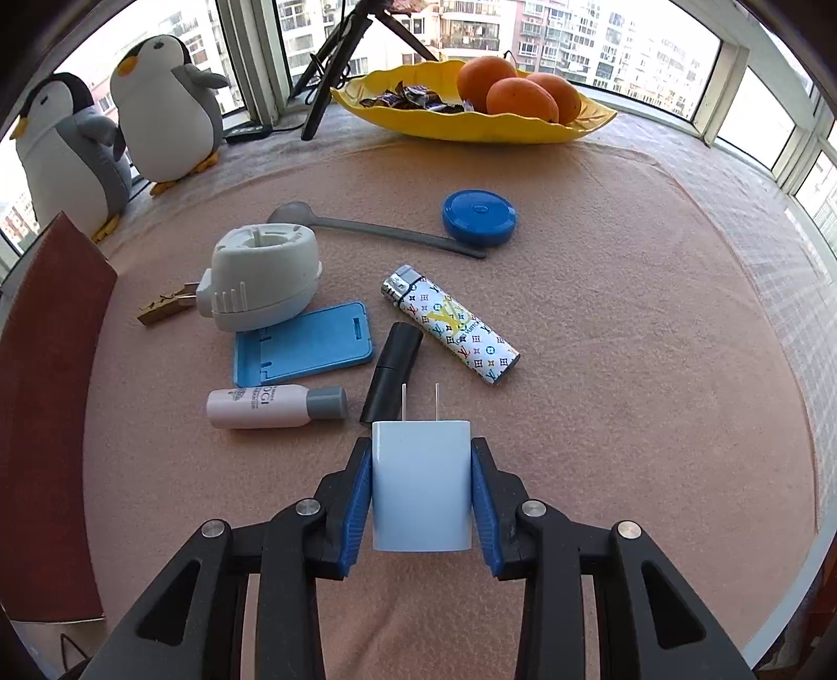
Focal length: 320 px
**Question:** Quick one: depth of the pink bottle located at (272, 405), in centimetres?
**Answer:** It's about 13.5 centimetres away.

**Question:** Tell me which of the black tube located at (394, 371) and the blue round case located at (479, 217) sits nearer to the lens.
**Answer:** Going with the black tube.

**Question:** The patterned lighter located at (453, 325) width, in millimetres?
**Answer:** I'd estimate 22 millimetres.

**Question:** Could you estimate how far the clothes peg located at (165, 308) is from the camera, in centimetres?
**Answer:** That's 17.3 centimetres.

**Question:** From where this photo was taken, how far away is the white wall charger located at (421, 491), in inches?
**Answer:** Estimated at 4.0 inches.

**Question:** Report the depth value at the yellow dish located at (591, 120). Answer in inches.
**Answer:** 9.8 inches or so.

